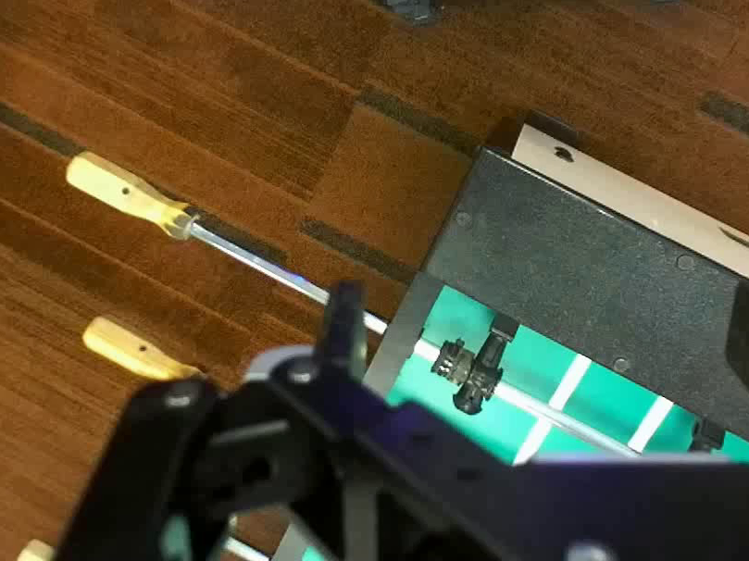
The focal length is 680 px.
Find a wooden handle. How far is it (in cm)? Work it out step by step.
Location: (98, 178)
Edge pixels: (70, 163), (191, 225)
Apparent size = sqrt((191 - 70)^2 + (225 - 163)^2) = 136 px
Actual size ≈ 13.2 cm
Distance = focal length * actual size / apparent size = 680 * 13.2 / 136 = 66.0 cm
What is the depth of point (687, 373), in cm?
55.4
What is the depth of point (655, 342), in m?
0.55
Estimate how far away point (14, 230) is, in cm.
183.2
